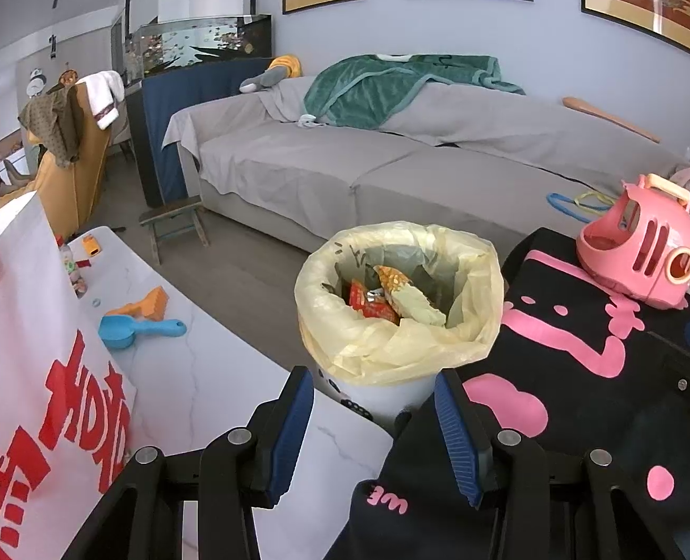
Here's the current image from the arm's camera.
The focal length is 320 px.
Q: What's the 3D distance the point at (433, 84) to the grey sofa at (372, 166), in m? Return JSON.
A: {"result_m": 0.589}
Q: how far is it the white marble table at (186, 371) to the yellow bag at (398, 303)
(Unit: m) Return JSON.
A: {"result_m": 0.314}
Q: depth of the point at (554, 163)
(Unit: m) Return JSON.
A: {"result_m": 1.005}
Q: Say how far the point at (517, 35) is from the blue scoop at (129, 332). (Unit: m) Return JSON.
A: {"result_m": 1.724}
Q: How far is the point at (597, 416) away from the point at (459, 250), in m? Return JSON.
A: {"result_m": 0.273}
